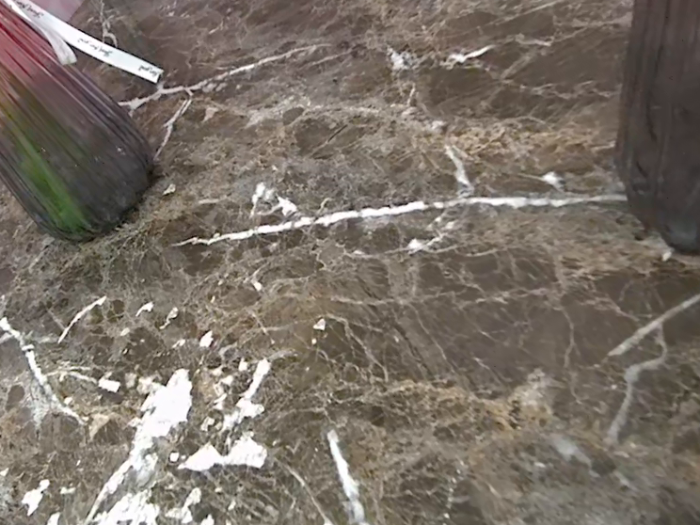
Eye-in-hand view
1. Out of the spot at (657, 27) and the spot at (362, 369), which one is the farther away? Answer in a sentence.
As for the spot at (657, 27) and the spot at (362, 369), the farther away is the spot at (362, 369).
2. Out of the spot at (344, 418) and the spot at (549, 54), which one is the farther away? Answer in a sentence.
As for the spot at (344, 418) and the spot at (549, 54), the farther away is the spot at (549, 54).
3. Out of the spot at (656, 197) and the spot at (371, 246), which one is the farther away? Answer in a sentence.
As for the spot at (656, 197) and the spot at (371, 246), the farther away is the spot at (371, 246).
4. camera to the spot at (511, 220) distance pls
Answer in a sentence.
The range from the camera to the spot at (511, 220) is 12.8 inches.
